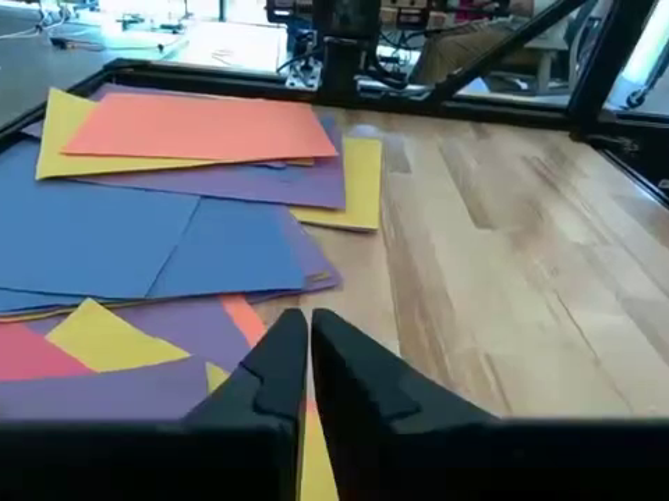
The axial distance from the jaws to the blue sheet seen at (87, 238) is 23.9 cm.
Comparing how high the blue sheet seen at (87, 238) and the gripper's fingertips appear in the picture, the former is higher.
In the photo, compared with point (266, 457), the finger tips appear higher.
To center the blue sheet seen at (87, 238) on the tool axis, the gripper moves 15.5 cm to the left and 5.3 cm down.
